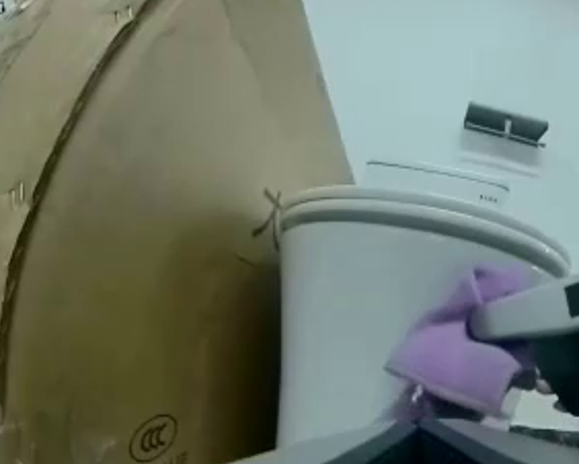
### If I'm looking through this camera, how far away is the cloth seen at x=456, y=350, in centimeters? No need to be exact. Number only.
16

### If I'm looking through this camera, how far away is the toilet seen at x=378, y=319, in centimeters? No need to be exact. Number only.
24

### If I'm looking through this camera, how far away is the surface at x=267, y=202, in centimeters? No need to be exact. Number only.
41

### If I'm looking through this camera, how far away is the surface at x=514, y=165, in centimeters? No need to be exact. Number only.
86

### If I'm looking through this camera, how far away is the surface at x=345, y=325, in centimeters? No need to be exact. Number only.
25

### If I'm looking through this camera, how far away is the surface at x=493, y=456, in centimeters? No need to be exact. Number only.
6

